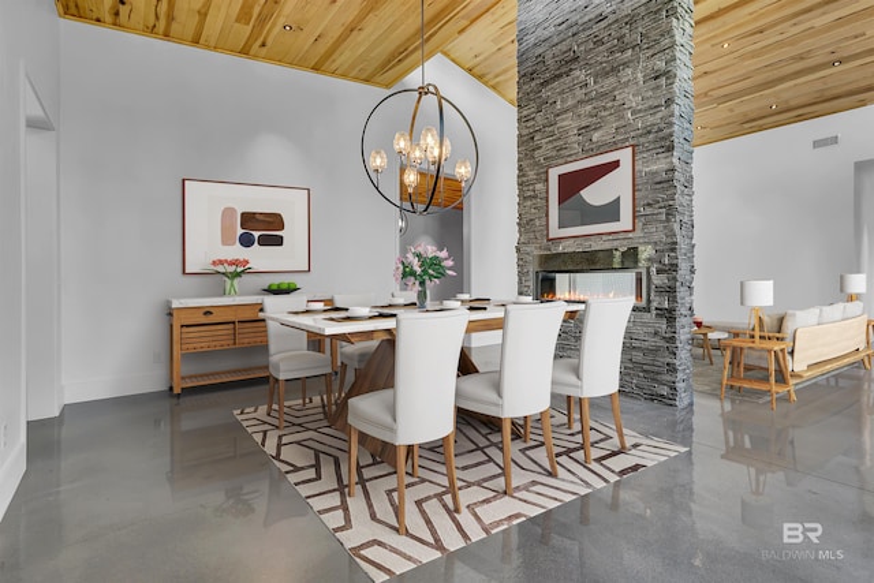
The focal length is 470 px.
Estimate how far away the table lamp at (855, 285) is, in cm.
529.1
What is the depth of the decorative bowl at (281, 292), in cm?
466.8
